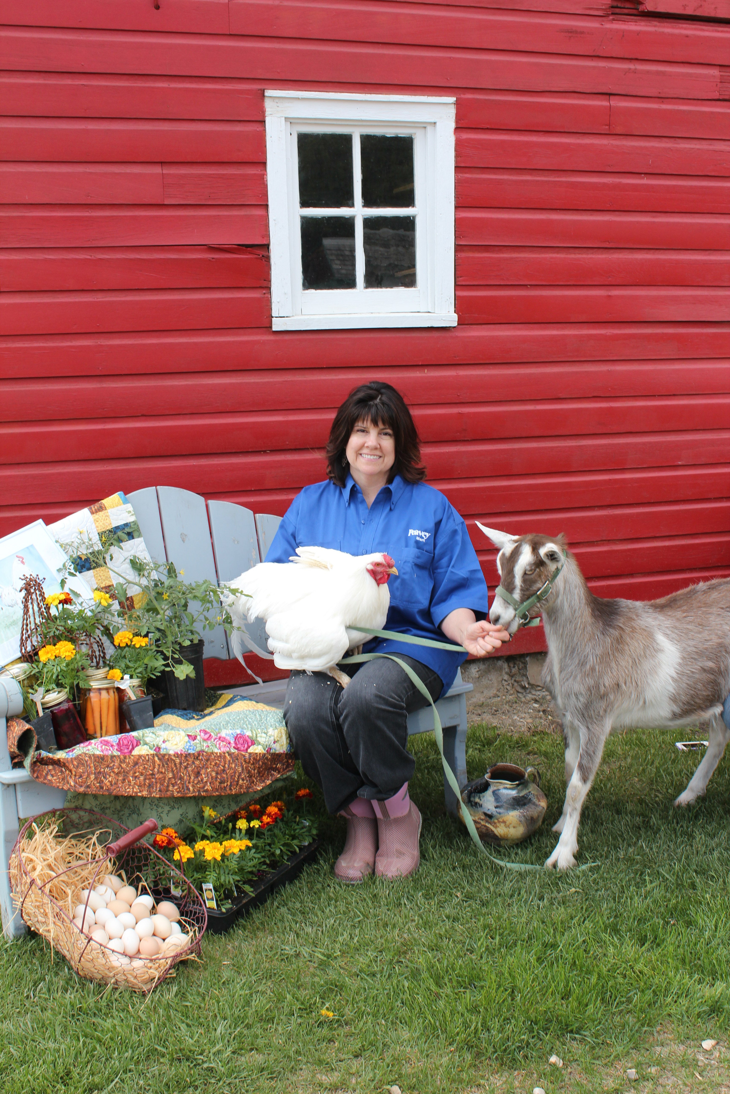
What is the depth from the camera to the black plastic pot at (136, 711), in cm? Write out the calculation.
Edge pixels: (120, 711), (152, 705)
Physical size across the line of sight ≈ 11.0 cm
Apparent size = √((152 − 120)² + (711 − 705)²) = 33 px
Focal length ≈ 800 px
Depth = focal length × physical size ÷ apparent size = 800 × 11.0 ÷ 33 = 266.7 cm
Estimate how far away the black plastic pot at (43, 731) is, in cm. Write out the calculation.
Edge pixels: (44, 711), (55, 748)
Physical size across the line of sight ≈ 12.0 cm
Apparent size = √((55 − 44)² + (748 − 711)²) = 39 px
Depth = focal length × physical size ÷ apparent size = 800 × 12.0 ÷ 39 = 246.2 cm
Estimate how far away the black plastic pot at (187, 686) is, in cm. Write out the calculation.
Edge pixels: (200, 639), (202, 710)
Physical size across the line of sight ≈ 26.3 cm
Apparent size = √((202 − 200)² + (710 − 639)²) = 71 px
Depth = focal length × physical size ÷ apparent size = 800 × 26.3 ÷ 71 = 296.3 cm
